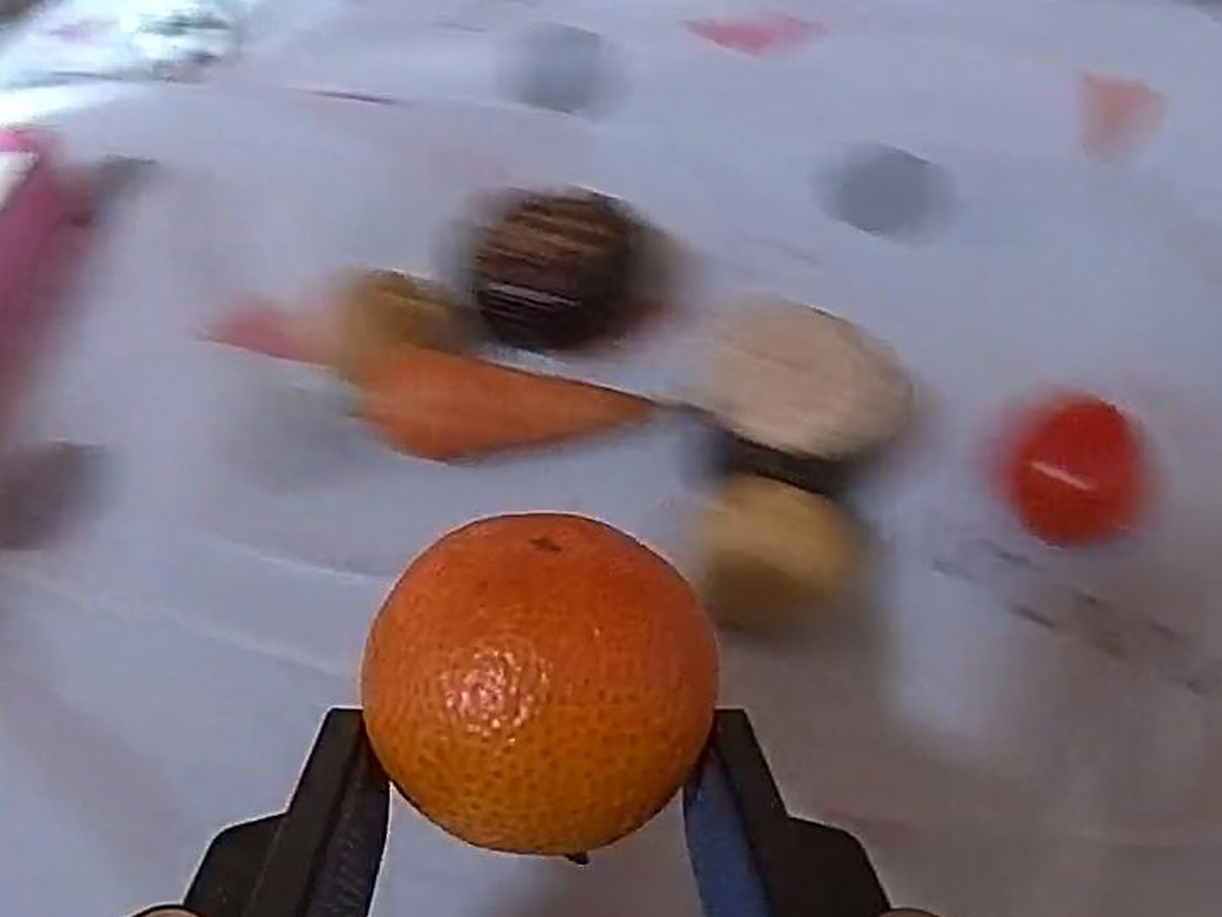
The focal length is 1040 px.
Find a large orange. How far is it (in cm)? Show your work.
Pixel: (540, 664)
Opposite edges: (382, 605), (693, 761)
Span in pixels = √((693 - 382)² + (761 - 605)²) = 348 px
Physical span ≈ 3.6 cm
Distance = focal length · physical span / span in pixels = 1040 · 3.6 / 348 = 10.8 cm
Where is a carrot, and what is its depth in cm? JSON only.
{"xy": [437, 404], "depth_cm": 19.5}
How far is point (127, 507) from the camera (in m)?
0.200
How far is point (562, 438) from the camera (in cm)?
20.3
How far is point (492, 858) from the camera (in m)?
0.148
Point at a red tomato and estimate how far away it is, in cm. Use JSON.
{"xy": [1065, 465], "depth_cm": 17.1}
